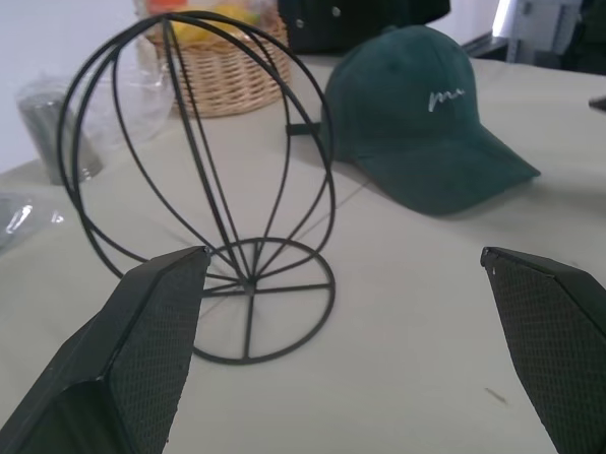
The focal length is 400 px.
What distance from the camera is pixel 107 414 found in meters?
0.058

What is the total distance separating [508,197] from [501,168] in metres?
0.029

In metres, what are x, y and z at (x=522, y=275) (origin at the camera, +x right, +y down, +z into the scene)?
(0.047, 0.011, 0.086)

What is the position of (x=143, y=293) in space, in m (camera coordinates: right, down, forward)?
(-0.028, 0.012, 0.071)

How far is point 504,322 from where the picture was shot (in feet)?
0.306

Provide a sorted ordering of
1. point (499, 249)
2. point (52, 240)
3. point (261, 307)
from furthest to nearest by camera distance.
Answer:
point (52, 240), point (261, 307), point (499, 249)

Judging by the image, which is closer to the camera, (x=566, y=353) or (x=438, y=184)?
(x=566, y=353)

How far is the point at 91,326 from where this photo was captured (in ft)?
0.214

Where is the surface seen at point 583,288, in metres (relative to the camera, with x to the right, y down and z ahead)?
(0.051, 0.011, 0.072)

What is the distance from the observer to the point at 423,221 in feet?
1.170

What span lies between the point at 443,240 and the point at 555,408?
0.271 m

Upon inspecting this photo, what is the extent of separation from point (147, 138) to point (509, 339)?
53.1 cm

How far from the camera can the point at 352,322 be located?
275 mm

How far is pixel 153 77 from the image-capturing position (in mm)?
553

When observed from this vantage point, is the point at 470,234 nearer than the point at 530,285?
No

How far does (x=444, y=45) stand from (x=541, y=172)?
162 millimetres

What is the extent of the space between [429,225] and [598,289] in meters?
0.284

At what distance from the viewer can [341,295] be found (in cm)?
29.5

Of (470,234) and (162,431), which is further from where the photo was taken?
(470,234)

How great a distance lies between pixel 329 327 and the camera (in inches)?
10.78

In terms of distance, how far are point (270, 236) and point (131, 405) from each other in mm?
294

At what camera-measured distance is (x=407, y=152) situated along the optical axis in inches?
15.46

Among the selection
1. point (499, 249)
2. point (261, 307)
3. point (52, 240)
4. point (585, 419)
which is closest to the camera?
point (585, 419)
